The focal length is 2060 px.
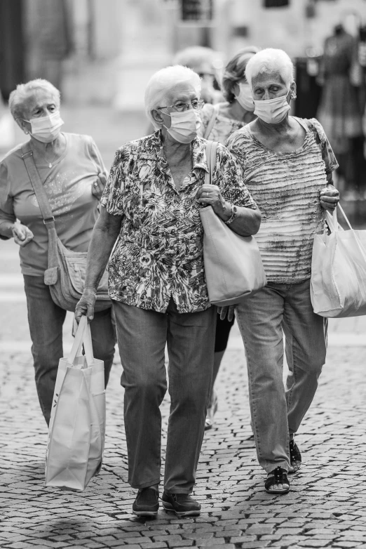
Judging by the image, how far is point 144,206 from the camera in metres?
8.56

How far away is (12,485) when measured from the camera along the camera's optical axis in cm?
1011

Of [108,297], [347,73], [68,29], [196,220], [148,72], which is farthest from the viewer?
[68,29]

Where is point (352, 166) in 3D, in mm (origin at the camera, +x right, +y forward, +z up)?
(2286, 27781, 1462)

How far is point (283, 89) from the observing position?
30.9 feet

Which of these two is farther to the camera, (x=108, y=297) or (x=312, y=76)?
(x=312, y=76)

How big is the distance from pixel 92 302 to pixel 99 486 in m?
1.29

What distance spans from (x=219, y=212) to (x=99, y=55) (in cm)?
4464

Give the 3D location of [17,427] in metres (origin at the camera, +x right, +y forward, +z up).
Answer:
(-0.98, 12.26, -0.91)

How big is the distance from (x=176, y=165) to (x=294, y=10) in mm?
31221

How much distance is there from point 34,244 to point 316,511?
103 inches

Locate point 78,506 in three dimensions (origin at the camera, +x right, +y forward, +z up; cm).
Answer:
(-48, 941, -106)

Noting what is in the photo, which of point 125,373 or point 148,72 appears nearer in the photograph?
point 125,373

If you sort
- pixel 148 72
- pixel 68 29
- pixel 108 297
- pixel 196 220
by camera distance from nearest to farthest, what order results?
pixel 196 220, pixel 108 297, pixel 148 72, pixel 68 29

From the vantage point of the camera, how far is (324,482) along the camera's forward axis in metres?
9.64

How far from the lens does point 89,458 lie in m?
8.86

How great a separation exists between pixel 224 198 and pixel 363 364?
6110 mm

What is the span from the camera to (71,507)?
30.8 feet

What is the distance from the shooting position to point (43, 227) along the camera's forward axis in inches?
420

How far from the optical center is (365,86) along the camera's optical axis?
1076 inches

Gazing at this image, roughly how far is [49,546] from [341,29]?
19091 mm

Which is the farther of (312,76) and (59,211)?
(312,76)

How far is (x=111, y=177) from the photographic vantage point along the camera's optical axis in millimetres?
8773
